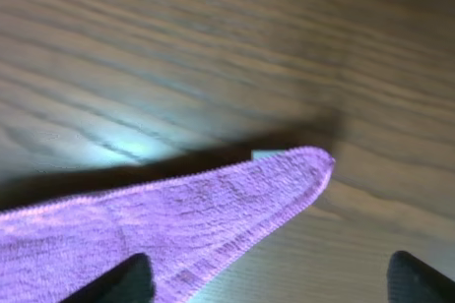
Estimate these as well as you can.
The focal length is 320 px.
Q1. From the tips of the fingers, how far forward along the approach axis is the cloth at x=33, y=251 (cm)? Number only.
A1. 8.3

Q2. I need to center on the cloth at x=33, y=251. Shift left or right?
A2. left

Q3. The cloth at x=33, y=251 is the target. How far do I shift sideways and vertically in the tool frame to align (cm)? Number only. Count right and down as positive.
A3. (-14.5, 6.3)

